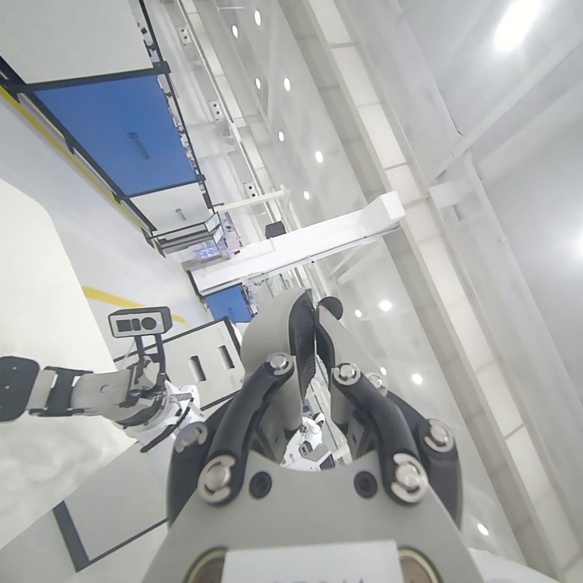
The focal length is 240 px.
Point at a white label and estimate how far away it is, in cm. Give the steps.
Position in the image: (350, 561)
Edge pixels: (225, 561), (398, 561)
Apparent size = 398 - 225 = 173 px
Actual size ≈ 3.3 cm
Depth = focal length · actual size / apparent size = 240 · 3.3 / 173 = 4.6 cm
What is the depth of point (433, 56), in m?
2.544
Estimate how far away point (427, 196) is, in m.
3.056
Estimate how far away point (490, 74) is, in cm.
211.2
